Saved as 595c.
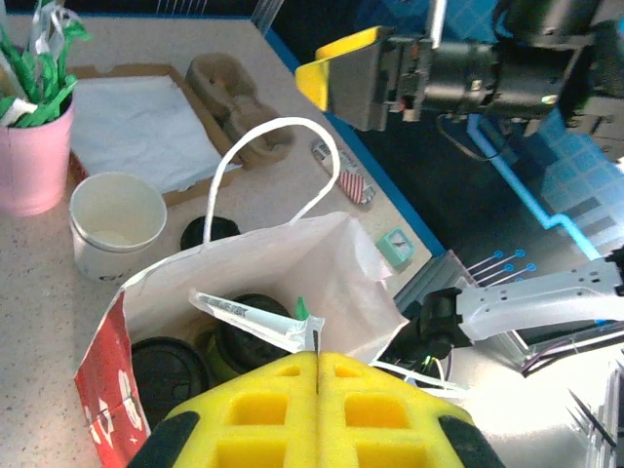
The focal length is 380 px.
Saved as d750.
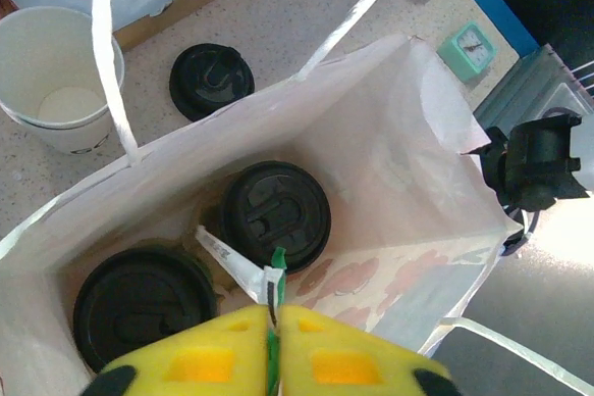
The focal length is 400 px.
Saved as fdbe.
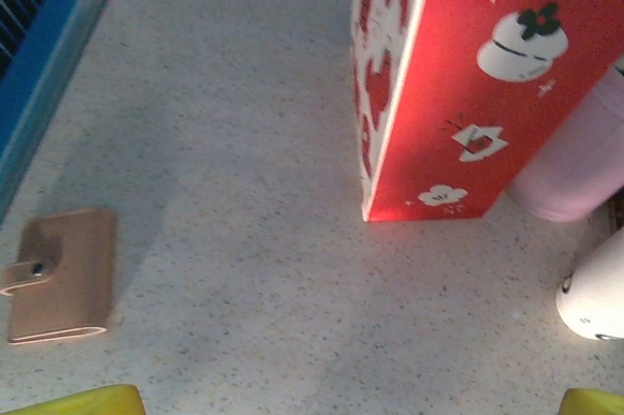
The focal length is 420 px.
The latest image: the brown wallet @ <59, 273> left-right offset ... 0.232 m left
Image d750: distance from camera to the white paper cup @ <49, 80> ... 0.339 m
